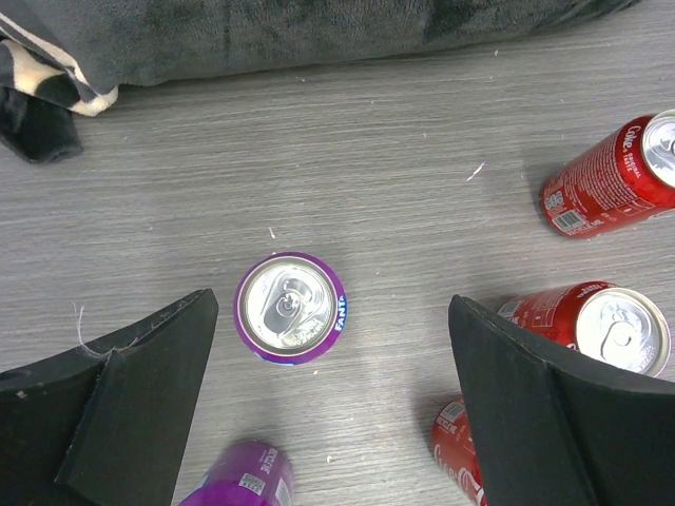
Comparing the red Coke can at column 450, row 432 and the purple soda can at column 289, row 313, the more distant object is the red Coke can.
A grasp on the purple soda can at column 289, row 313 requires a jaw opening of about 6.2 cm.
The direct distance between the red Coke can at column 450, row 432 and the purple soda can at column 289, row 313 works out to 14.5 cm.
